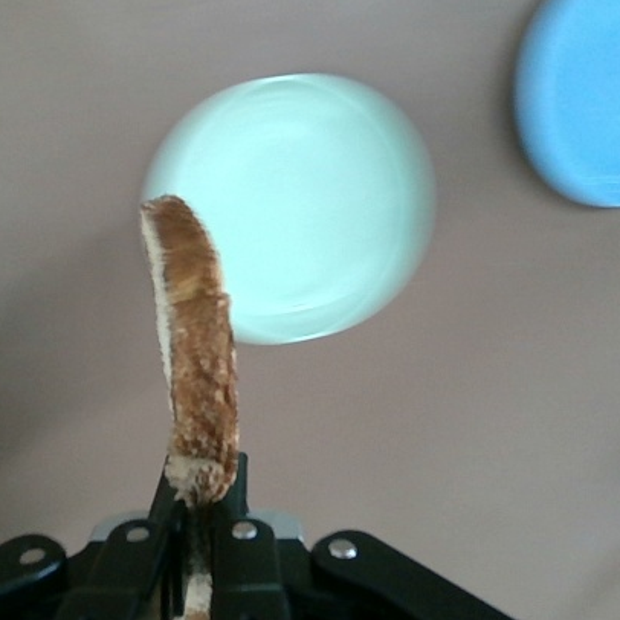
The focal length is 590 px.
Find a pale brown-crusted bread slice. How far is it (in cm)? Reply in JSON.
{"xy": [187, 278], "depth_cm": 12.8}
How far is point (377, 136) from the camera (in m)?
0.449
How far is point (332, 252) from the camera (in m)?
0.472
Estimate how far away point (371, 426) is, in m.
0.529
